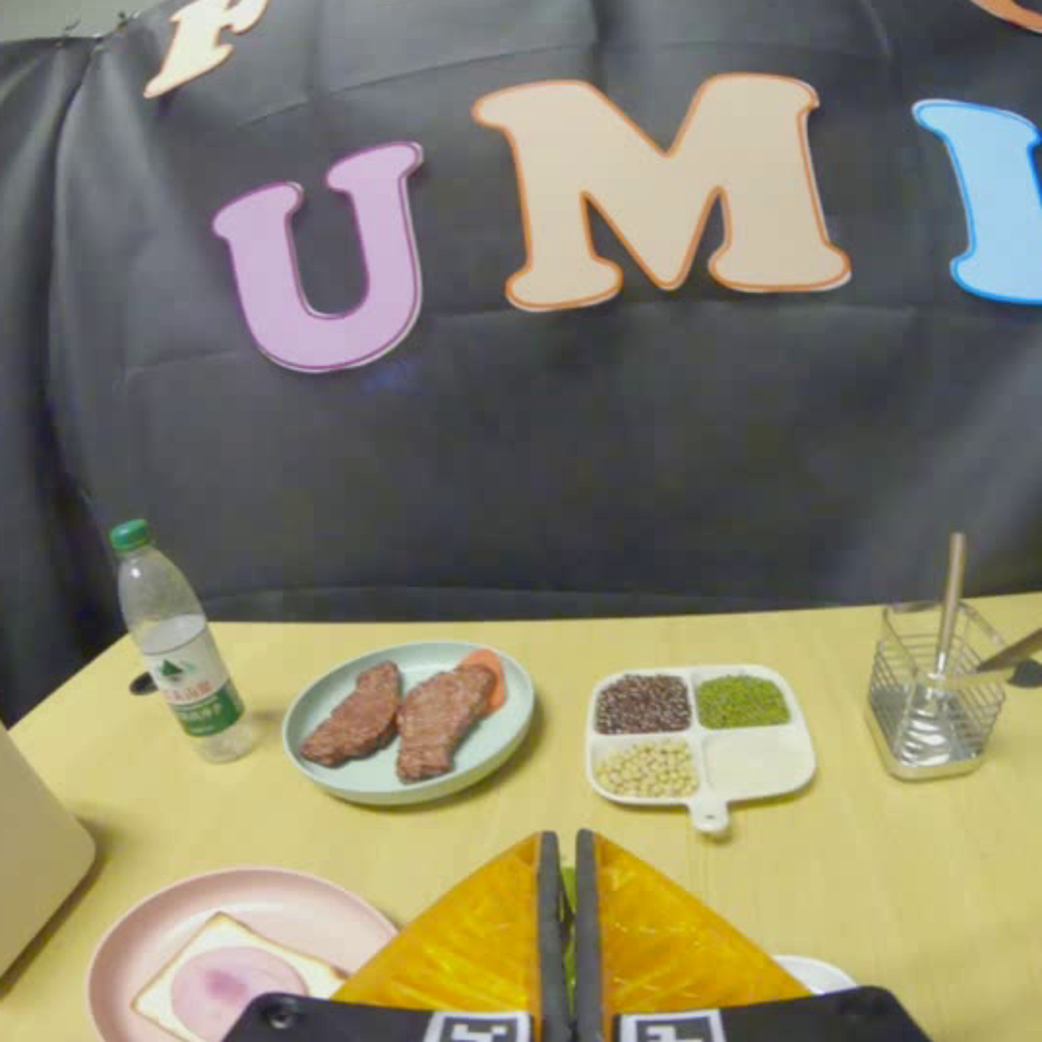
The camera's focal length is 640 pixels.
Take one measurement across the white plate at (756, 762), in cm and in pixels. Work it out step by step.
Actual size ≈ 16.9 cm
Edge pixels: (585, 749), (814, 749)
Apparent size = 814 - 585 = 229 px
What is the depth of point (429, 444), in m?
0.731
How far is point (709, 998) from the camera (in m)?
0.078
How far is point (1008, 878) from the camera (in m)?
0.290
